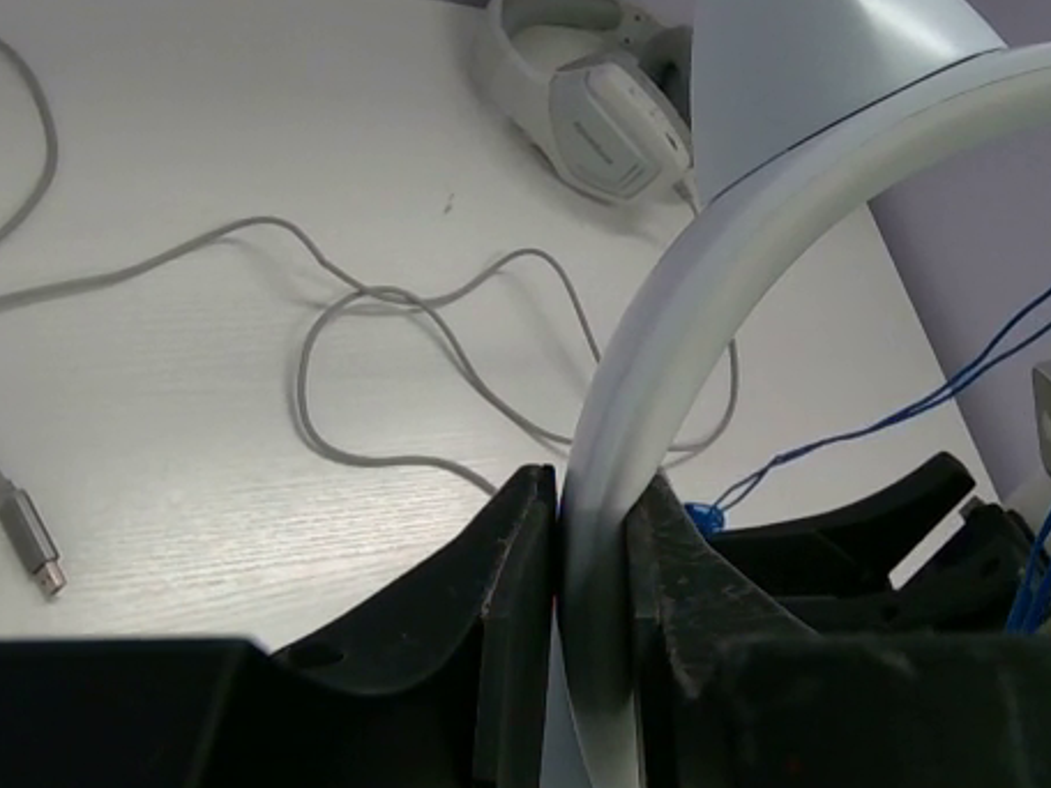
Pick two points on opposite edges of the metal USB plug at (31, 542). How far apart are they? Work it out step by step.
Real size ≈ 4.9 cm
Endpoints: (7, 492), (56, 591)
Size in the image = √((56 - 7)² + (591 - 492)²) = 110 px
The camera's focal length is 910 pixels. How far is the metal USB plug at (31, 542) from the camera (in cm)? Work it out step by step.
Distance = focal length × real size / size in the image = 910 × 4.9 / 110 = 40.5 cm
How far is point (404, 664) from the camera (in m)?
0.071
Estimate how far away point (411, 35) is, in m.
0.655
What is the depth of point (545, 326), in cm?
60.7
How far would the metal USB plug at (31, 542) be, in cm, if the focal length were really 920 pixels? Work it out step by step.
Distance = focal length × real size / size in the image = 920 × 4.9 / 110 = 41.0 cm
